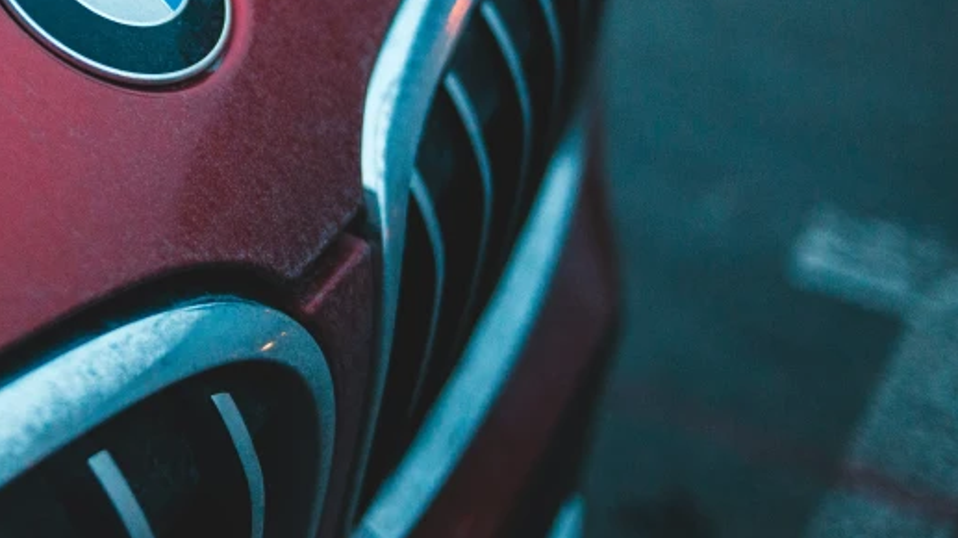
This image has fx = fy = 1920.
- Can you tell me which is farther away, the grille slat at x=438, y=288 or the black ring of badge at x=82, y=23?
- That would be the grille slat.
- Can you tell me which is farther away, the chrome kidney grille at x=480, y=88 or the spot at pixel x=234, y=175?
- That would be the chrome kidney grille at x=480, y=88.
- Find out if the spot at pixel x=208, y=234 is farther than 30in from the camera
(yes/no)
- No
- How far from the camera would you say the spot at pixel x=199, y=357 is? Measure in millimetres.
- It's roughly 503mm from the lens.
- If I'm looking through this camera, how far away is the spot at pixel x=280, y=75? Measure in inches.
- Close to 22.1in.
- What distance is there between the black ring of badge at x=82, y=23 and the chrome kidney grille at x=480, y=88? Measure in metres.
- Somewhere around 0.161m.
